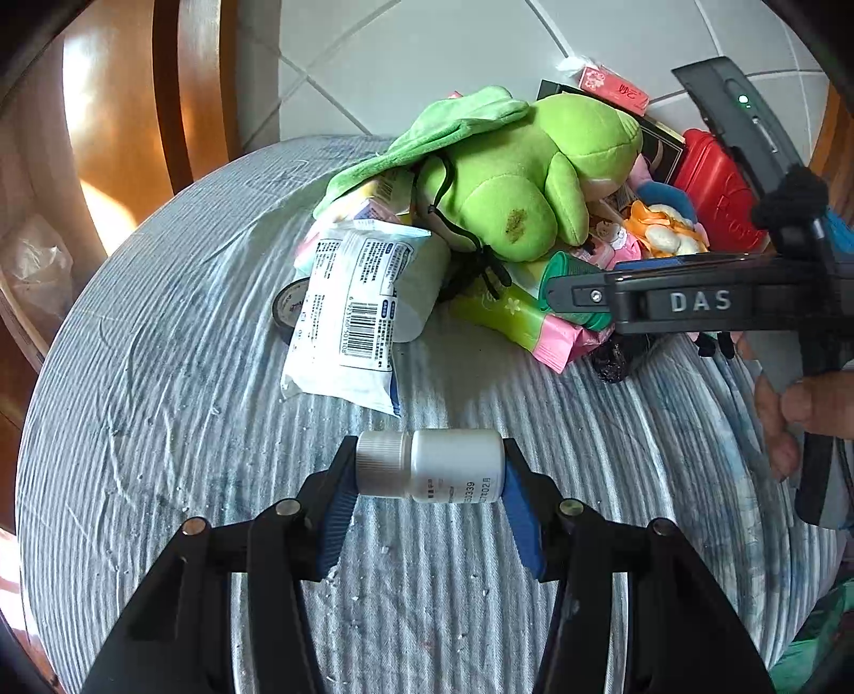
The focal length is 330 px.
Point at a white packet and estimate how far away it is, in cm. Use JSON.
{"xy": [348, 326], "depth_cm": 16.2}
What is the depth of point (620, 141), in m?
0.173
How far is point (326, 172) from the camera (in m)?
0.381
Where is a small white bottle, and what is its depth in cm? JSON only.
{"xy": [433, 472], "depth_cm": 10.5}
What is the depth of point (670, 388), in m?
0.229
